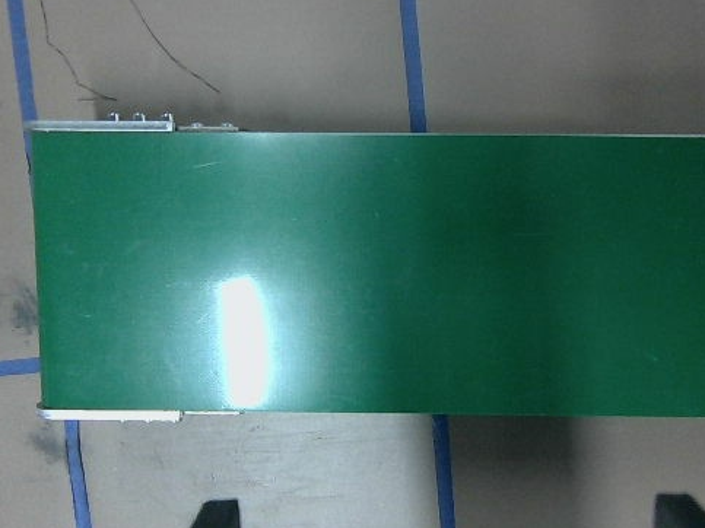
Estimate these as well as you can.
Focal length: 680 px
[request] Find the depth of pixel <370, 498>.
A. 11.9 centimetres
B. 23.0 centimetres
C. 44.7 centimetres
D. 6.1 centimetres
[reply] C
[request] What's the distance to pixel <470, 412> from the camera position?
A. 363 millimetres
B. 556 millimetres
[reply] A
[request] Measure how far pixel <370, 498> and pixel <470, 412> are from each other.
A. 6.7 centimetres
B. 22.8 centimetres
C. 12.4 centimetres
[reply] C
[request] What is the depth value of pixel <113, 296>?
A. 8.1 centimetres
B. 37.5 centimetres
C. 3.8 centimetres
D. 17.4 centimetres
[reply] B
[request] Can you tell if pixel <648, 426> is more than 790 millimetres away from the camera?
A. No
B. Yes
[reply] A
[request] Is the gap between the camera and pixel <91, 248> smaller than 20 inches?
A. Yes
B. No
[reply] A
